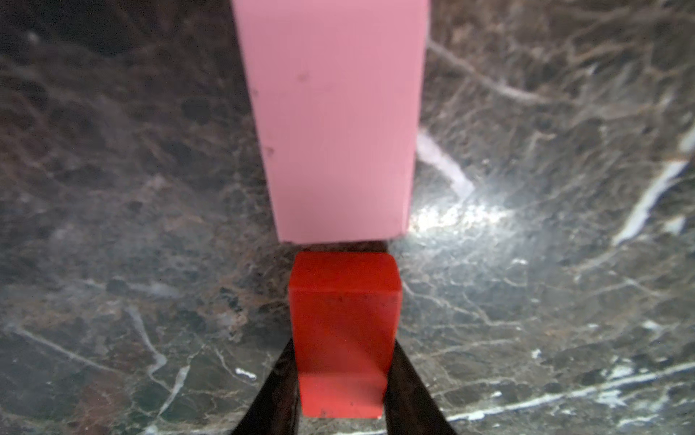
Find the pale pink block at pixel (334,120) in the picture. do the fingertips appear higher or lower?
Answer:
In the picture, the fingertips appear lower than the pale pink block at pixel (334,120).
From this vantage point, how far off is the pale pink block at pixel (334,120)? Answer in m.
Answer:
0.044m or so.
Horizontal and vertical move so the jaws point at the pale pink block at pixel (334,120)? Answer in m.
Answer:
That's 0.001m to the left and 0.082m up.
